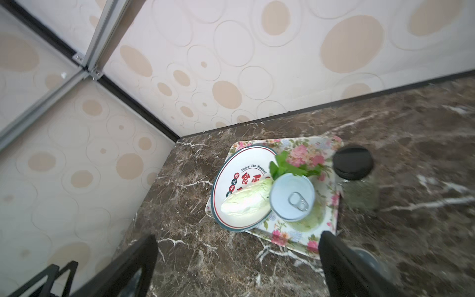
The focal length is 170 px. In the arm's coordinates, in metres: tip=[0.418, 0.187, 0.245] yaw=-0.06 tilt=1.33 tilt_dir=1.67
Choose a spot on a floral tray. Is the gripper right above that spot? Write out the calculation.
Floral tray: at (312, 151)
Where the gripper would land: (324, 294)
Error right in the picture ~ 0.060 m (measured in the arm's xy plane; from this camera angle, the point appears left of the landing spot)
Error up in the picture ~ 0.215 m
Picture right, in the arm's axes = (cos(yaw), sin(yaw)) = (cos(-0.06), sin(-0.06)) = (0.998, -0.060)
Picture up, in the arm's axes = (-sin(yaw), cos(yaw)) = (0.060, 0.998)
Move = error right * picture right + error up * picture up = 0.060 * (0.998, -0.060) + 0.215 * (0.060, 0.998) = (0.073, 0.211) m
New position = tip + move = (0.418, 0.187) + (0.073, 0.211) = (0.491, 0.398) m
Length of the move = sqrt(0.073**2 + 0.211**2) = 0.223 m
Lined up (within 0.02 m)? 0.223 >= 0.02, so no
